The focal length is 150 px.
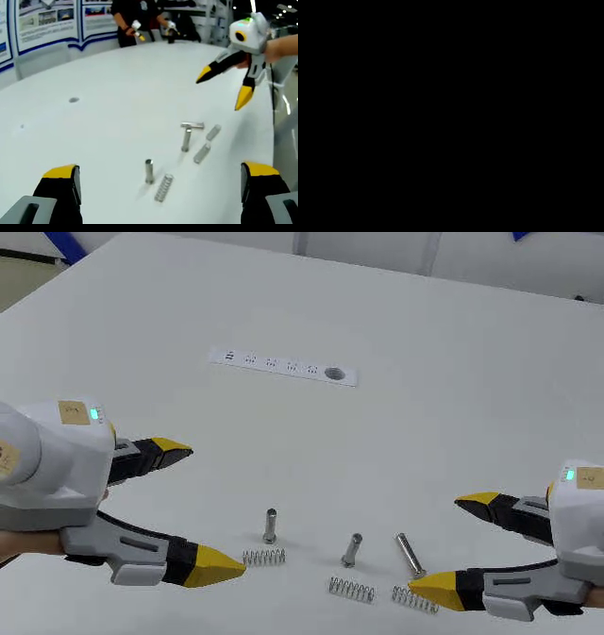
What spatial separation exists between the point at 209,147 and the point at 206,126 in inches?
2.97

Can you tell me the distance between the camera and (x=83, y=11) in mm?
1760

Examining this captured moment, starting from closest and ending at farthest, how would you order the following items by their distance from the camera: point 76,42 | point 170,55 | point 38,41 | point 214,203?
point 214,203 < point 170,55 < point 38,41 < point 76,42

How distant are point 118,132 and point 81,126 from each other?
10.7 centimetres

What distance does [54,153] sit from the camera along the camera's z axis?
291mm

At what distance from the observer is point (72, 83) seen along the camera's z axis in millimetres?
606

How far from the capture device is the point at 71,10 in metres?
1.611

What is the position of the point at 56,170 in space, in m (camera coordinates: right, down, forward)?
(-0.065, 0.043, 0.086)

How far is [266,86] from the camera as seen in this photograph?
579mm

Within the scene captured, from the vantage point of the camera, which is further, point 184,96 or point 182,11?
point 182,11

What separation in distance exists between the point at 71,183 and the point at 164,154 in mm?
243

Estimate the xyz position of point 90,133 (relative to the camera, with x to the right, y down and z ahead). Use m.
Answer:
(-0.145, 0.056, 0.352)

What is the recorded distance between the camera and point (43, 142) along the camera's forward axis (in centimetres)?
31.3

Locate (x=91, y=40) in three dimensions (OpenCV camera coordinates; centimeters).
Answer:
(-95.0, -113.1, 212.4)

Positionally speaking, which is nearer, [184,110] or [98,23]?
[184,110]

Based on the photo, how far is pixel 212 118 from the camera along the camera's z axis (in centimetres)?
39.7

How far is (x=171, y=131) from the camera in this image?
364 millimetres

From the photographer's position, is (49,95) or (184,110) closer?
(184,110)

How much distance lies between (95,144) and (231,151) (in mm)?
305

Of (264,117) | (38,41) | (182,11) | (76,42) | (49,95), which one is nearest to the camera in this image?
(264,117)

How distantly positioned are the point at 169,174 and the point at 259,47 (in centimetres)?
29.9

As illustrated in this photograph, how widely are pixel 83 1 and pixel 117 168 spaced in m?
2.417

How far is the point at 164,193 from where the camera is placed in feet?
0.745
